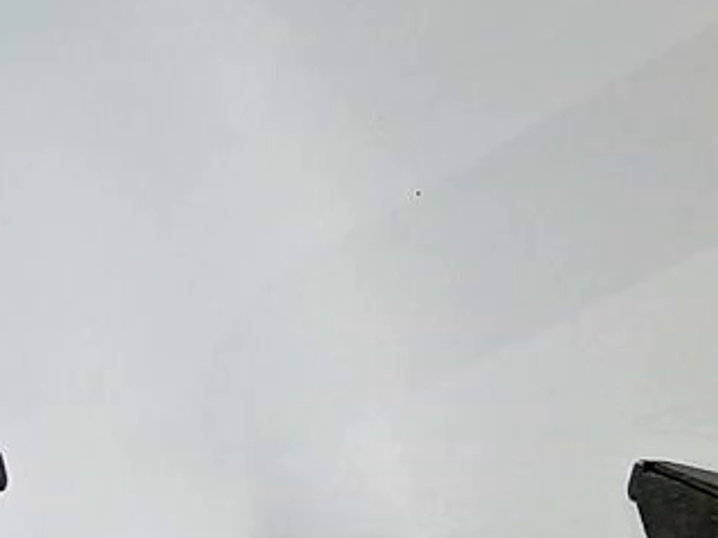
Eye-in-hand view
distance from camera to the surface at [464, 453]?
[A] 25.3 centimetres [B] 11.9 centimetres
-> [B] 11.9 centimetres
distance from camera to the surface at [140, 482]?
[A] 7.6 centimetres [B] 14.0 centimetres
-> [B] 14.0 centimetres
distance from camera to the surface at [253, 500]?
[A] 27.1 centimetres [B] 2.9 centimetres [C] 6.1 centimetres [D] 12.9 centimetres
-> [D] 12.9 centimetres
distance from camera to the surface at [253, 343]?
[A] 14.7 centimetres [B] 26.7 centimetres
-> [A] 14.7 centimetres
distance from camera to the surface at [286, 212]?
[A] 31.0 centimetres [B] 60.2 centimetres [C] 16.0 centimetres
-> [C] 16.0 centimetres
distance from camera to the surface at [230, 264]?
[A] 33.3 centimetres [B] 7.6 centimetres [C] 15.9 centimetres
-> [C] 15.9 centimetres
